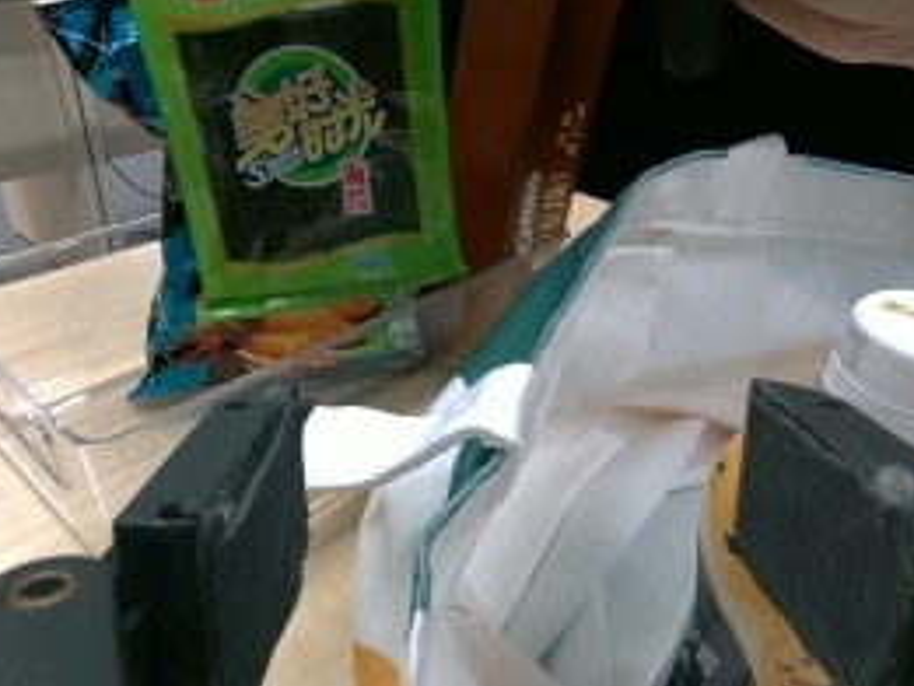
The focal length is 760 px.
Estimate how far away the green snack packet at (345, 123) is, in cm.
29.8
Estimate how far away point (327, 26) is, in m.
0.282
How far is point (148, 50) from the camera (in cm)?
26.9
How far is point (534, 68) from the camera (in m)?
0.322
